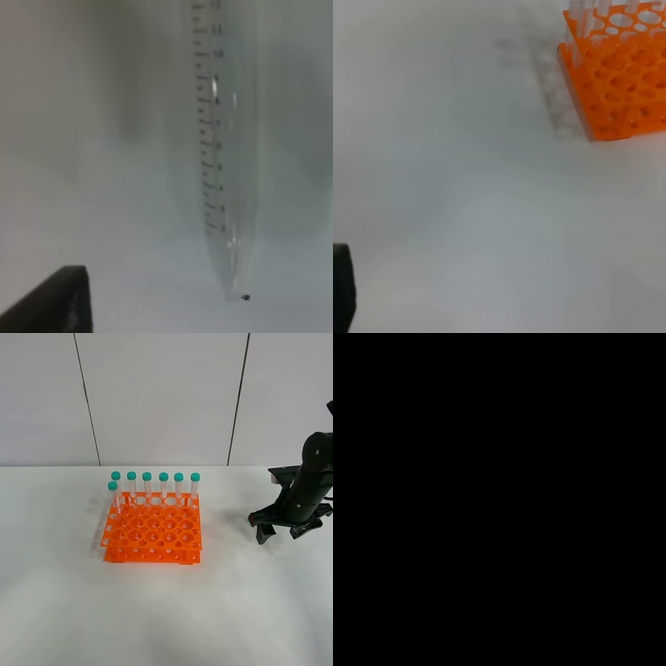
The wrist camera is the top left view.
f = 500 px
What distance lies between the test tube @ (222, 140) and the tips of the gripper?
Approximately 6.0 centimeters.
